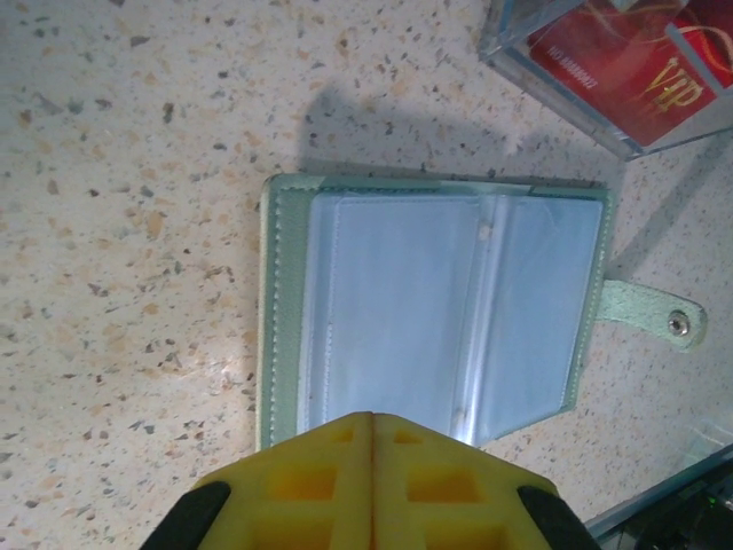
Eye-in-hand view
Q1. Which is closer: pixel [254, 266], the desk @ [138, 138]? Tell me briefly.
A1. That's the desk @ [138, 138].

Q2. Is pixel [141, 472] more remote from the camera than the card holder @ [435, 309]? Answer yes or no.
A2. no

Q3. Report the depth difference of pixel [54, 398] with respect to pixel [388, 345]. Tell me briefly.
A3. Depth difference is -1.4 inches.

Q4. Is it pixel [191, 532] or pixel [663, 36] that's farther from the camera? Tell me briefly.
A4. Pixel [663, 36], by depth.

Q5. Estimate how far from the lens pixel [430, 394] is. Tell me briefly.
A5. It's 5.9 inches away.

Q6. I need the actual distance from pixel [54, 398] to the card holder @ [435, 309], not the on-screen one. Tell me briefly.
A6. About 4.0 inches, straight-line.

